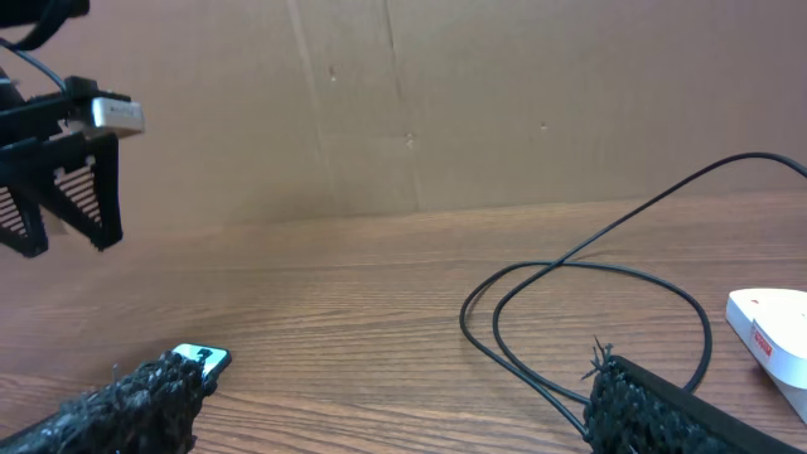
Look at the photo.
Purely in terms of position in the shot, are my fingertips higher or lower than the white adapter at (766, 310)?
The fingertips are lower in the shot.
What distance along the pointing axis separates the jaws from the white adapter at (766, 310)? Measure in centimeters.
Ignoring sideways offset, the white adapter at (766, 310) is ahead of the fingertips along the tool axis by 17.2 cm.
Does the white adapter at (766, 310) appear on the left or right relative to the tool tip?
Relative to my fingers, the white adapter at (766, 310) is on my right.
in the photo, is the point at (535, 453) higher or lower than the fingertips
The point at (535, 453) is lower in the photo.
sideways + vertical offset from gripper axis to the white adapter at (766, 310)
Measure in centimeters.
To line the gripper up with the white adapter at (766, 310) in its own frame, it should move 26.4 cm right and 10.7 cm down.
